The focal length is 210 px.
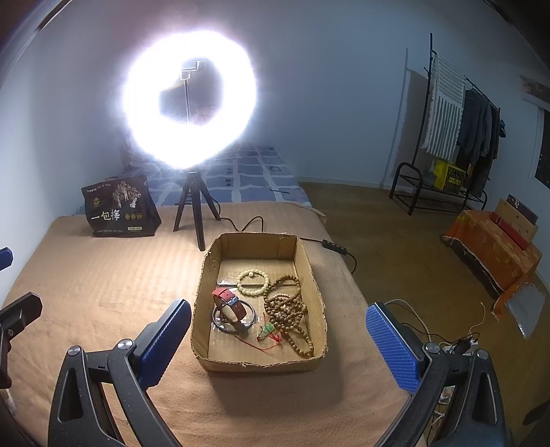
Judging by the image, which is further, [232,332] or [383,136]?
[383,136]

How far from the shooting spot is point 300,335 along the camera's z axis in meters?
0.303

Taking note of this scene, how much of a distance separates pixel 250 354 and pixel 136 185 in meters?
0.462

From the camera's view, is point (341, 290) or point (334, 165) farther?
point (334, 165)

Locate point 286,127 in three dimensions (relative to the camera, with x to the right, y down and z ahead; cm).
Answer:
(7.9, -90.4, 155.3)

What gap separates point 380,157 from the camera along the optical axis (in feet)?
5.817

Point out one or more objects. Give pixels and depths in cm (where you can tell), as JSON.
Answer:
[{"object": "clothes rack", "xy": [421, 130], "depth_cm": 122.4}, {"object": "orange-covered stand", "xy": [495, 254]}, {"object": "black printed bag", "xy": [120, 208], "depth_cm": 44.9}, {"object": "shallow cardboard box", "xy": [306, 269], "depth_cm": 36.2}, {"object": "cream bead bracelet", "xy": [253, 282]}, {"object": "dark metal bangle", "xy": [234, 322]}]

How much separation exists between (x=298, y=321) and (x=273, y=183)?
2.231 feet

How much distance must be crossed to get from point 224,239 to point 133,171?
3.238 feet

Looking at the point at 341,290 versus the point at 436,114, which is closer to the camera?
the point at 341,290

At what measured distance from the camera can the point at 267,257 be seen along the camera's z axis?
44.7cm

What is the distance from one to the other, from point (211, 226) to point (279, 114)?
1349mm

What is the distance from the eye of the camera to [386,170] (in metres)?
1.855

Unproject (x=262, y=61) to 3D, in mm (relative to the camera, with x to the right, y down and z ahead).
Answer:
(-111, -1364, 1194)

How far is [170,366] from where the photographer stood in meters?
0.240

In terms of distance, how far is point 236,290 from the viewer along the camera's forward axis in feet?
1.222

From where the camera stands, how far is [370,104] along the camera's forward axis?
146.0cm

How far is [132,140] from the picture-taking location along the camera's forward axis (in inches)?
35.42
